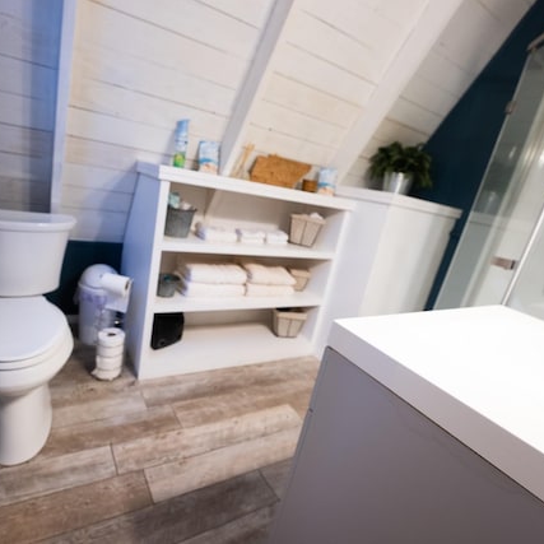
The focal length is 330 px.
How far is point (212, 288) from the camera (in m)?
1.783
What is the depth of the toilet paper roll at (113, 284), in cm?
162.7
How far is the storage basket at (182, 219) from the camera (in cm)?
161.0
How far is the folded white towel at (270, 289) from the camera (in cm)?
194.7
